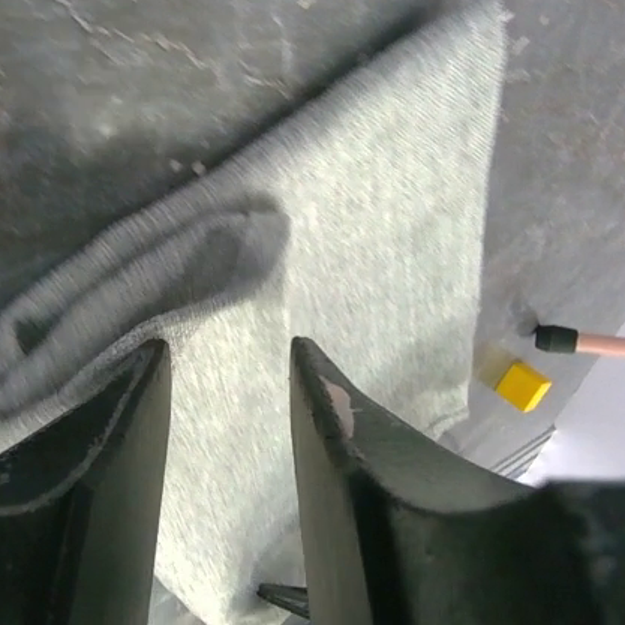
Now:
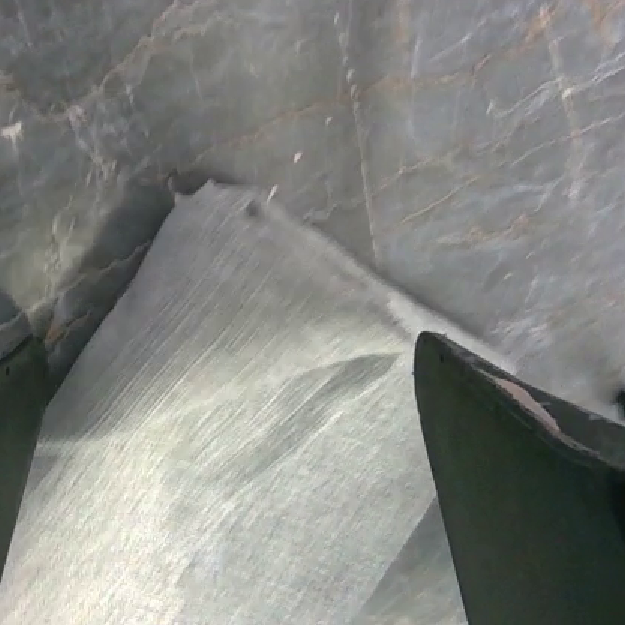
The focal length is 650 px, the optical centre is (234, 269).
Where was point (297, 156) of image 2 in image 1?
[545, 19]
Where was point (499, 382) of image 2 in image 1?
on the gripper
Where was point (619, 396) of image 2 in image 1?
[536, 329]
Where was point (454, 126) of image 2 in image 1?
[597, 44]
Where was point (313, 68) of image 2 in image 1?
out of view
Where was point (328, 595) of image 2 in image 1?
hidden
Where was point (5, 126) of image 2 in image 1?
out of view
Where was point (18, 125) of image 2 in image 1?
out of view
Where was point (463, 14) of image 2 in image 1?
out of view
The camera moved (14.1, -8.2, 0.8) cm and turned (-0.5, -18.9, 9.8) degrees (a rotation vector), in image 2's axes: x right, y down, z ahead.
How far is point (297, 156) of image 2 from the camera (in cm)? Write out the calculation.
In image 1: (545, 19)
Lens distortion: small
With the camera's turn undone = (545, 19) rotated by (0.5, 18.9, -9.8) degrees = (806, -133)
Shift in x = 806 - 297 = 509 px
Pixels from centre = 806 - 234 = 572 px
Depth = (focal length * move right - pixels from centre * move ahead) / shift = (650 * 14.1 - 572 * 0.8) / 509 = (9165 - 457.6) / 509 = 8707.4 / 509 = 17.1 cm
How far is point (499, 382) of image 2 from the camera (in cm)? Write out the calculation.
In image 1: it moves with the camera, so can't triangulate
Depth by eye ≈ 10.9 cm
